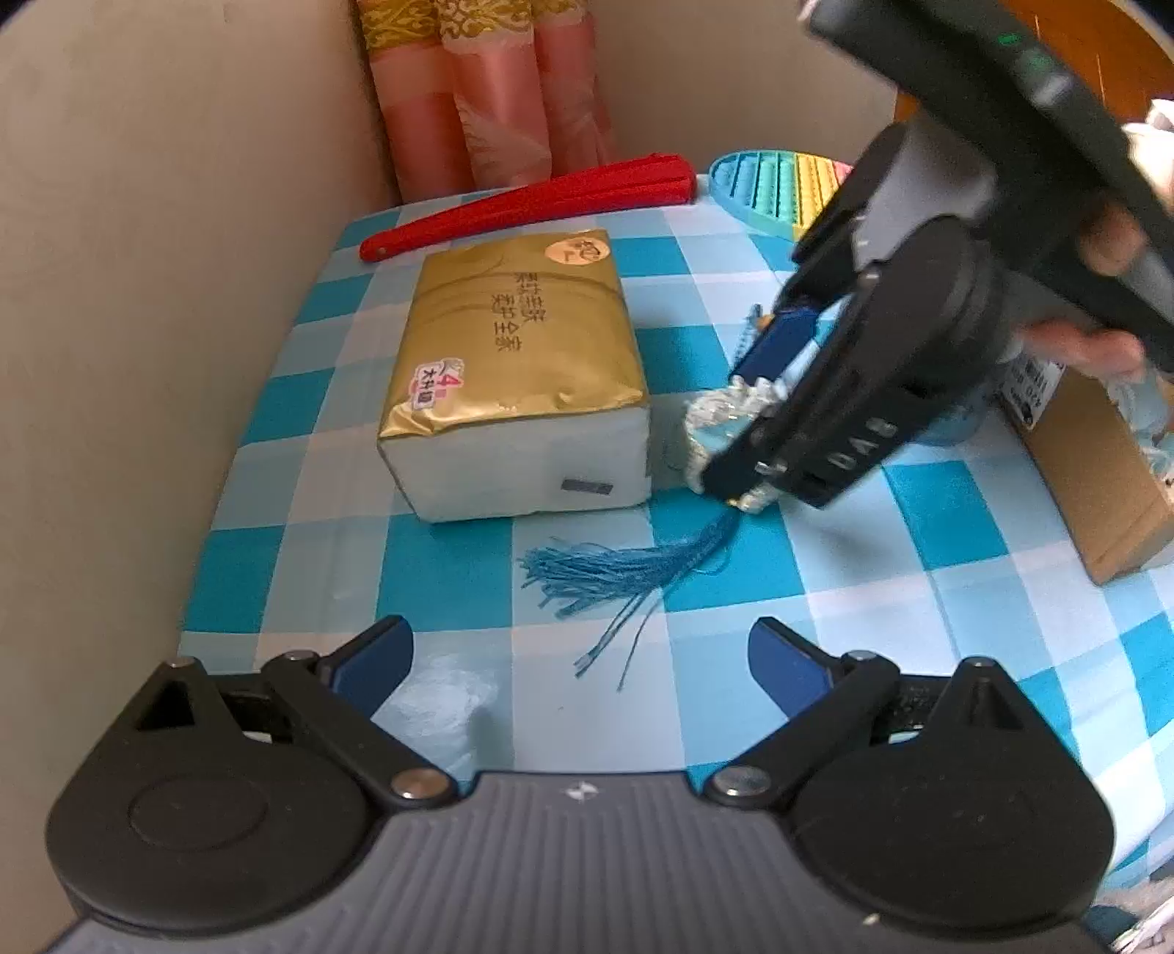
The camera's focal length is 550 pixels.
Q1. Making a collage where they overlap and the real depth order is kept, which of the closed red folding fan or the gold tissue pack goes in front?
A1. the gold tissue pack

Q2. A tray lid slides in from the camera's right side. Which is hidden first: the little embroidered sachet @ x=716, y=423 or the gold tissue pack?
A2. the little embroidered sachet

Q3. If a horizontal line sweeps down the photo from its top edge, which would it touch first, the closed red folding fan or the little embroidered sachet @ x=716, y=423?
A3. the closed red folding fan

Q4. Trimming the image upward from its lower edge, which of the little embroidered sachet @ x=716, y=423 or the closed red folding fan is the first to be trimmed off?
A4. the little embroidered sachet

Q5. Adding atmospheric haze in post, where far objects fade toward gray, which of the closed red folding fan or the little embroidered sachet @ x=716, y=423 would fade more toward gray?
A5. the closed red folding fan

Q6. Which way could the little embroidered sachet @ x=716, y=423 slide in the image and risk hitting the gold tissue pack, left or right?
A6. left

